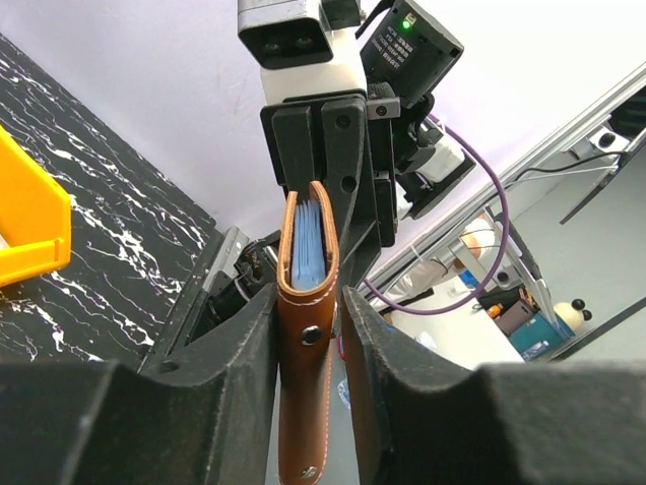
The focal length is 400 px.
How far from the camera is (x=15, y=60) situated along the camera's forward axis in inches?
23.78

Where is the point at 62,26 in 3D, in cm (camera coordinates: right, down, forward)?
(-43.5, -36.0, 65.1)

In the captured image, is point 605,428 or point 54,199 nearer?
point 605,428

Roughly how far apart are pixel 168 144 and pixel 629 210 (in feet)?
11.02

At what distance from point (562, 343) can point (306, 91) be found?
292.6cm

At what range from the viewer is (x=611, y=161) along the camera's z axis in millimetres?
595

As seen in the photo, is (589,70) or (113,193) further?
(589,70)

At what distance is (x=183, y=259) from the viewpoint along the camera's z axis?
0.59m

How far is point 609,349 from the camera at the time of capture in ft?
8.08

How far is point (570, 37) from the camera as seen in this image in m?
0.68

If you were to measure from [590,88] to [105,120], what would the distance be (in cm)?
87.4

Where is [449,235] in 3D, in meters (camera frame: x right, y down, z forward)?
(0.256, -0.014, 0.809)

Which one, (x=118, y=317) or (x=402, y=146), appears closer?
(x=402, y=146)

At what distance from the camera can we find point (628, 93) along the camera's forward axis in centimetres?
71.1

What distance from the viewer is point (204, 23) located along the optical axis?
660mm

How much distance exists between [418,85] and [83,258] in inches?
15.29

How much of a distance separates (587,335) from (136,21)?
294.8cm

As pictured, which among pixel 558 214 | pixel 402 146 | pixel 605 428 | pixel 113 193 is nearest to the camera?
pixel 605 428

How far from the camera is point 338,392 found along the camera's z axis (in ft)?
2.23

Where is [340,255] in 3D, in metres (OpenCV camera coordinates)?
(0.010, 0.007, 0.218)

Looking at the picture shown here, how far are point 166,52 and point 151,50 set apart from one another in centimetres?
2.4

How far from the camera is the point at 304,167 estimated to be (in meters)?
0.22

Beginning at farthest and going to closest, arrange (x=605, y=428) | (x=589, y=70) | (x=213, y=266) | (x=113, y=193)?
(x=589, y=70)
(x=213, y=266)
(x=113, y=193)
(x=605, y=428)
